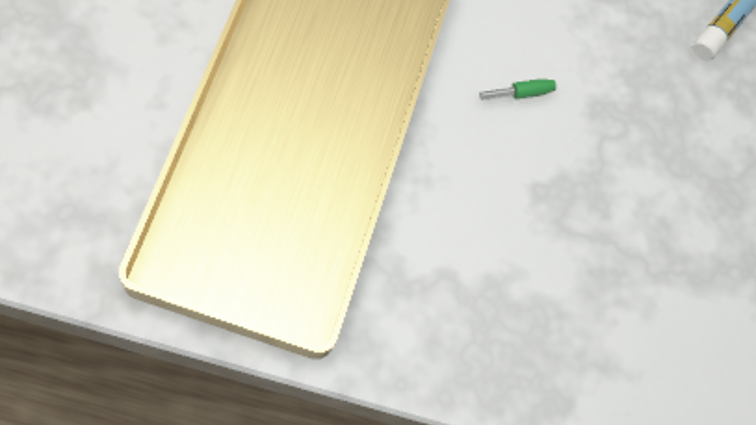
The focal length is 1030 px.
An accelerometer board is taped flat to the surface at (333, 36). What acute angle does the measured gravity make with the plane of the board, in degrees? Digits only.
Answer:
90
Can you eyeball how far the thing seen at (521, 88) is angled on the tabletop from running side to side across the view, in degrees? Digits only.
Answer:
12
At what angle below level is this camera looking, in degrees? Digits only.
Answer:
69
